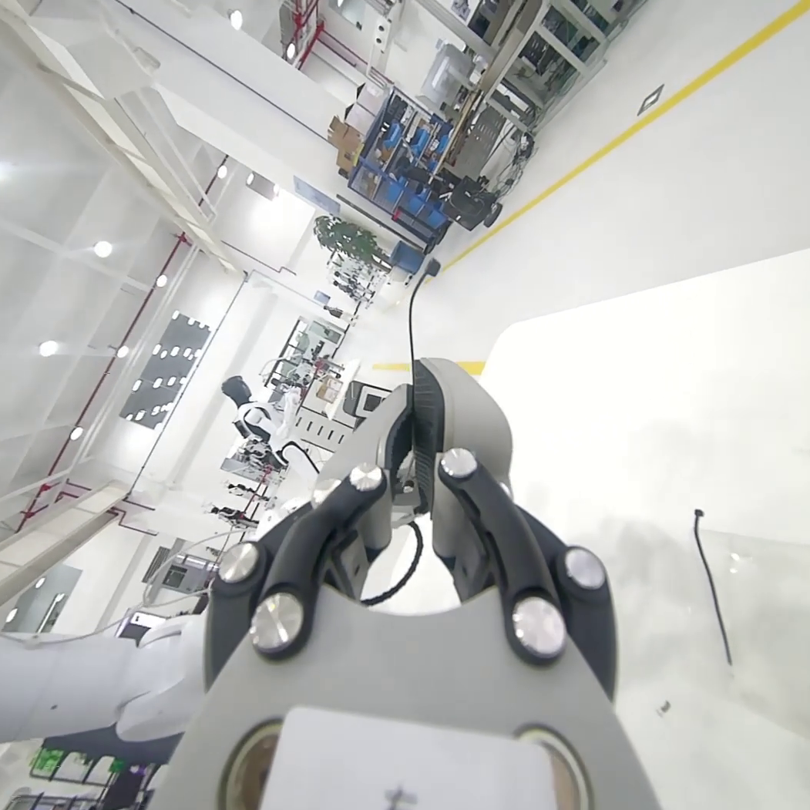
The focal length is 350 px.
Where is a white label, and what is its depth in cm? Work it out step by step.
Location: (411, 763)
Edge pixels: (273, 760), (552, 760)
Apparent span = 552 − 273 = 279 px
True span ≈ 3.5 cm
Depth = focal length × true span ÷ apparent span = 350 × 3.5 ÷ 279 = 4.4 cm
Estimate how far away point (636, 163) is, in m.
1.776
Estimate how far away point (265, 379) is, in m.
6.159
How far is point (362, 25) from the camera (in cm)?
507.7
